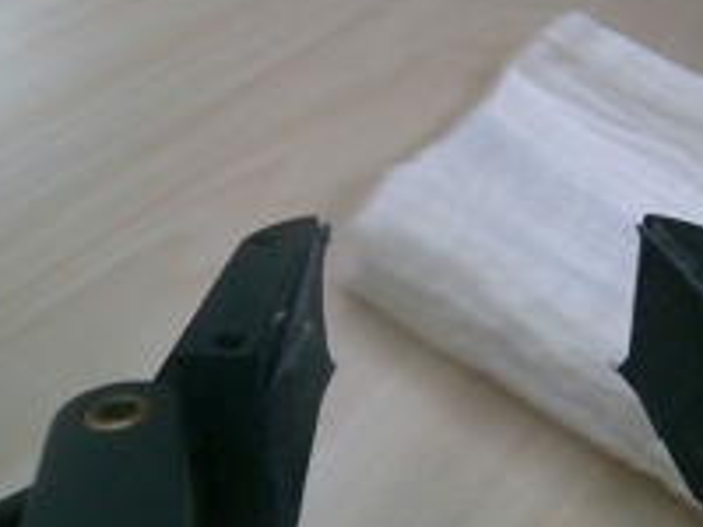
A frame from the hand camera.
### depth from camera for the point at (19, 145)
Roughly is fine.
about 9 inches

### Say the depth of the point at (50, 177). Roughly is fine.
about 9 inches

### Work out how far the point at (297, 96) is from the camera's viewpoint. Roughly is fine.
about 10 inches

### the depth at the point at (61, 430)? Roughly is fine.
about 3 inches

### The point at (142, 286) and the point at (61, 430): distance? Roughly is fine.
about 6 inches

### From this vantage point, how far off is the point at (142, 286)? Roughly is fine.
about 8 inches

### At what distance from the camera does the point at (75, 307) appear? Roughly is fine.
about 8 inches

